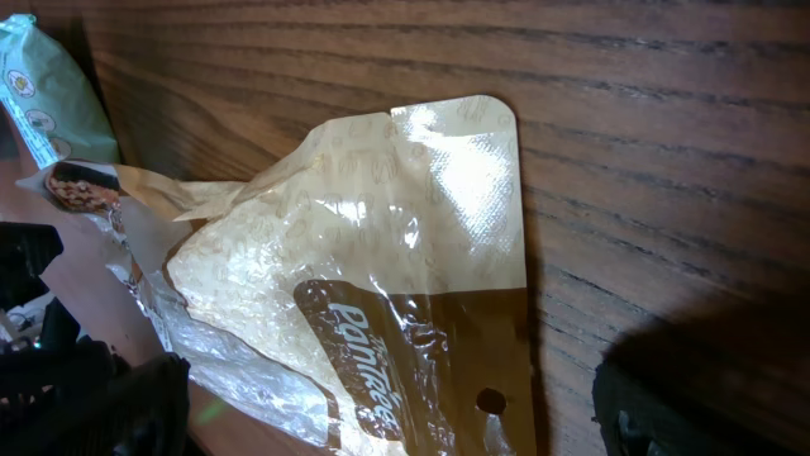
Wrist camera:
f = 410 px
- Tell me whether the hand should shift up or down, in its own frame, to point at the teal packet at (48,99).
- Up
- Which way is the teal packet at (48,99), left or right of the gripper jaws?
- Left
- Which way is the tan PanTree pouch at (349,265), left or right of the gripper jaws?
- Left
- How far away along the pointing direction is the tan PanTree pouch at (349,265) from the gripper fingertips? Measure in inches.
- 0.9 in
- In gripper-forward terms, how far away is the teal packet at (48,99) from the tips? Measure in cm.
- 13.7 cm
